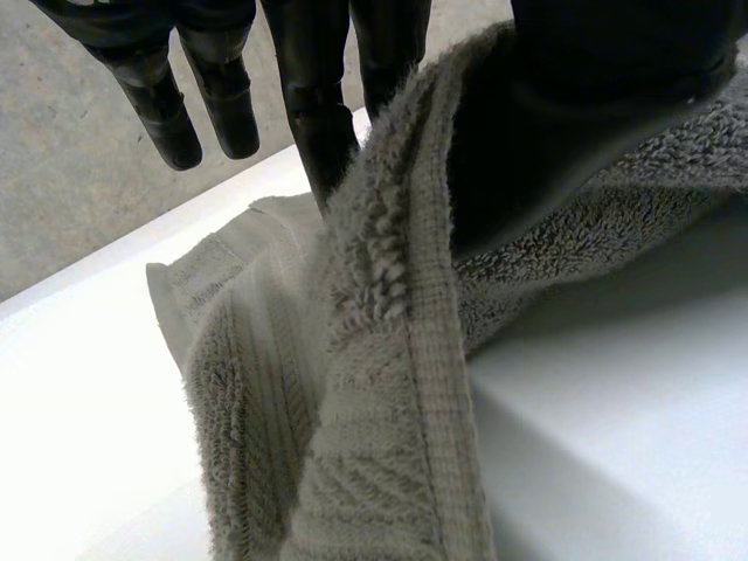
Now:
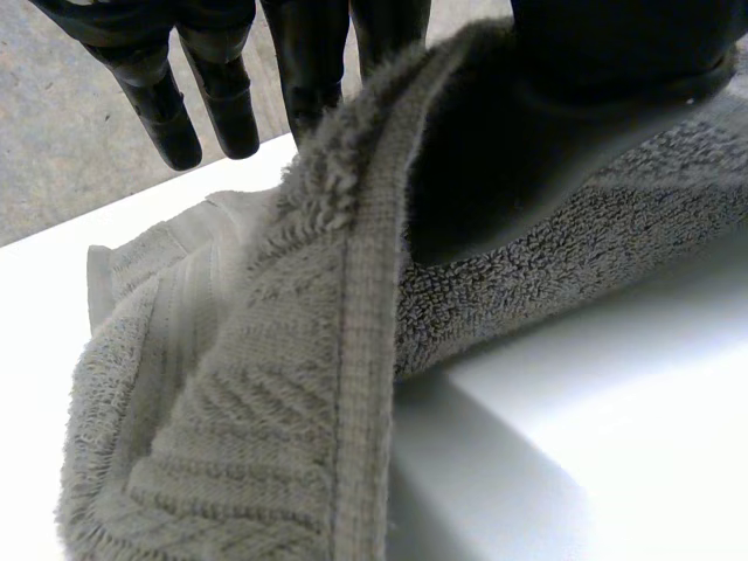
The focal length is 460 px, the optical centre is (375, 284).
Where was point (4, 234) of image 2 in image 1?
[56, 261]
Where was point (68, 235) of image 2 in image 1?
[116, 256]
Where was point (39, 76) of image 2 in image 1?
[74, 106]
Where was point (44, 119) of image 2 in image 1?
[82, 147]
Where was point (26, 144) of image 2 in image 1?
[68, 173]
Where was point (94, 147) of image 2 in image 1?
[129, 169]
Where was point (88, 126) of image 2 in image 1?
[122, 149]
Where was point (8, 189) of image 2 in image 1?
[56, 218]
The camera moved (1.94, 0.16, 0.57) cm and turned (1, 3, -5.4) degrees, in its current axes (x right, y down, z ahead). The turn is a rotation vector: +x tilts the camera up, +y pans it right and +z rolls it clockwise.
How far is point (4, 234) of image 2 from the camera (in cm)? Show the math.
In image 1: (56, 261)
Lens distortion: small
Corrected for the turn = (56, 261) rotated by (-1, -3, 5.4) degrees = (23, 236)
Shift in x = 23 - 4 = 19 px
Pixels from centre = 23 - 375 = -352 px
Depth = (focal length * move right - pixels from centre * move ahead) / shift = (460 * 1.94 - (-352) * 0.57) / 19 = (892.4 - (-200.64)) / 19 = 1093.04 / 19 = 57.5 cm
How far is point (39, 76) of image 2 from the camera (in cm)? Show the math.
In image 1: (74, 106)
Lens distortion: small
Corrected for the turn = (74, 106) rotated by (-1, -3, 5.4) degrees = (59, 80)
Shift in x = 59 - 39 = 20 px
Pixels from centre = 59 - 375 = -316 px
Depth = (focal length * move right - pixels from centre * move ahead) / shift = (460 * 1.94 - (-316) * 0.57) / 20 = (892.4 - (-180.12)) / 20 = 1072.52 / 20 = 53.6 cm
